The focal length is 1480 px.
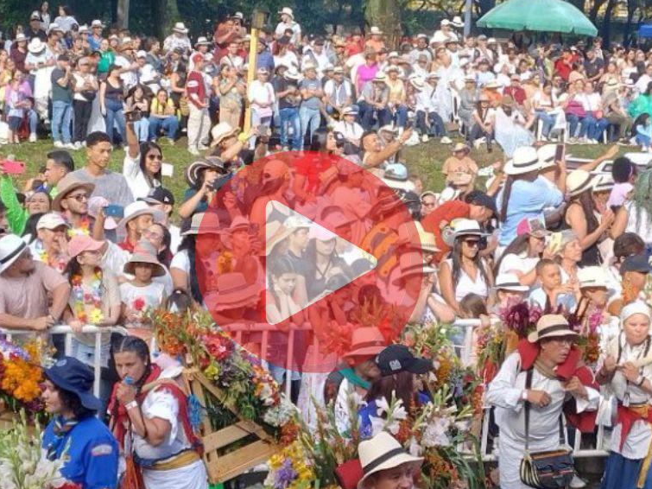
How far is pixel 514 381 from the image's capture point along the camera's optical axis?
26.3 ft

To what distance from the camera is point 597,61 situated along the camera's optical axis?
31749mm

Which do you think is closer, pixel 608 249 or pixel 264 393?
pixel 264 393

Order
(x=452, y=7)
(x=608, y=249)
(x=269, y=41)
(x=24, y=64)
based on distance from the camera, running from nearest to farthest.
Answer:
(x=608, y=249), (x=24, y=64), (x=269, y=41), (x=452, y=7)

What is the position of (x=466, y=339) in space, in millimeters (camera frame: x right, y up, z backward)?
(879, -596, -9289)

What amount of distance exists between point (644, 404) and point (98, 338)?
3149mm

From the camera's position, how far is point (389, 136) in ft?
63.1

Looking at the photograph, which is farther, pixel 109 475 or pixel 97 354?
pixel 97 354

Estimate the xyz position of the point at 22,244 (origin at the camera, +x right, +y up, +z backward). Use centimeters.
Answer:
(-178, 0, -869)

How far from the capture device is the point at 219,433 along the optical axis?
788 centimetres

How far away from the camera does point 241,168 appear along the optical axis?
12.8 metres

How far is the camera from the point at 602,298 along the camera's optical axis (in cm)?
928

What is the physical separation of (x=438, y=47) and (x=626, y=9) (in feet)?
107

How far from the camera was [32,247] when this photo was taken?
9.96m

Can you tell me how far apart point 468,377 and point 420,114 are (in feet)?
58.3

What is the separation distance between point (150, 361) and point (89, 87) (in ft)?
47.2

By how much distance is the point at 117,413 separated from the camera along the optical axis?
276 inches

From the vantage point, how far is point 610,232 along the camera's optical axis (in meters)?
13.0

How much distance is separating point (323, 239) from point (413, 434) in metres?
2.76

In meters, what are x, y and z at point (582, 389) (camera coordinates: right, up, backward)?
(1.39, -0.78, -8.08)

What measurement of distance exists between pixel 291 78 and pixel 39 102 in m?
4.32

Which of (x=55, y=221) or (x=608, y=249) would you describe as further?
(x=608, y=249)

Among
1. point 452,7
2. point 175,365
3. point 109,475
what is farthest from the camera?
point 452,7
